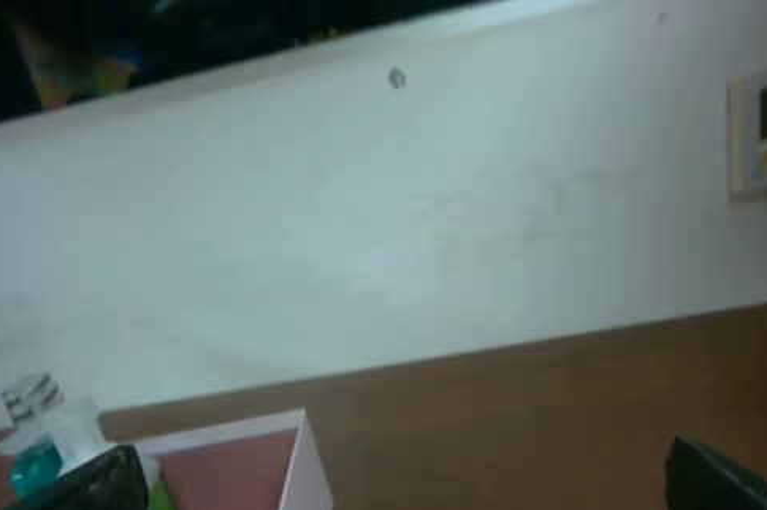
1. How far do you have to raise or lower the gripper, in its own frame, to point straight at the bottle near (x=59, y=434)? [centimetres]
Down: 14.3 centimeters.
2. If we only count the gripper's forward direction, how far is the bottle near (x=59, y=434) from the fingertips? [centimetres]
17.2 centimeters.
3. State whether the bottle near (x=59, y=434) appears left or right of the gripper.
Left.
